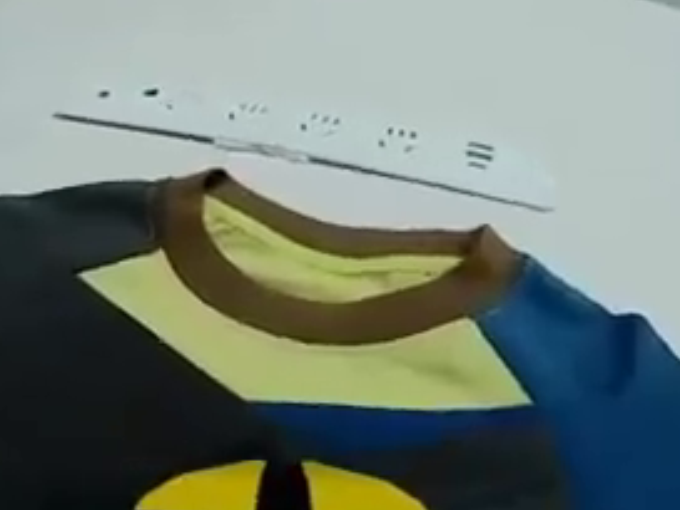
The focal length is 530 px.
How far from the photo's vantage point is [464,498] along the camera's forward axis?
0.126 metres

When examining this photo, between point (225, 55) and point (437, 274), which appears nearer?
point (437, 274)

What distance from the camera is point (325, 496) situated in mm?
96

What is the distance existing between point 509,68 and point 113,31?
0.349 m

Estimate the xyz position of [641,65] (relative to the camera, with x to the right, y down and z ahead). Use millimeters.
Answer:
(276, -161, 394)

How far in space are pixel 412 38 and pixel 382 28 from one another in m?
0.032

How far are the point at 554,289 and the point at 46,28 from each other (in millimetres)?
529

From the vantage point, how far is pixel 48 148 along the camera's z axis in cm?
26.1

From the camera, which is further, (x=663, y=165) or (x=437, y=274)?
(x=663, y=165)

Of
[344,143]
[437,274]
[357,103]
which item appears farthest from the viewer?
[357,103]

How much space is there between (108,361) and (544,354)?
141 millimetres

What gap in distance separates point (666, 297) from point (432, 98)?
0.184 metres

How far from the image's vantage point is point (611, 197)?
23.9cm

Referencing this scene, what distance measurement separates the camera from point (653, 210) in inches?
9.19

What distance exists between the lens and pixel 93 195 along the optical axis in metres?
0.219

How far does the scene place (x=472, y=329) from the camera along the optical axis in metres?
0.169

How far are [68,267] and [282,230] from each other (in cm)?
8.6

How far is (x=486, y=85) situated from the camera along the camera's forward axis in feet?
1.078

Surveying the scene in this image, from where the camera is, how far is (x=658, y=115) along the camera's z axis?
0.319 meters

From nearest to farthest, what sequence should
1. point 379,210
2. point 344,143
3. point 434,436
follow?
point 434,436 → point 379,210 → point 344,143

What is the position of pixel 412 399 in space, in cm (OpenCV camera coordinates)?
(2.2, 4.3, 15.1)

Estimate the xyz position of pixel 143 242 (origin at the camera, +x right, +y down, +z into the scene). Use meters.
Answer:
(-0.077, -0.004, 0.197)

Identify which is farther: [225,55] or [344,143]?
[225,55]
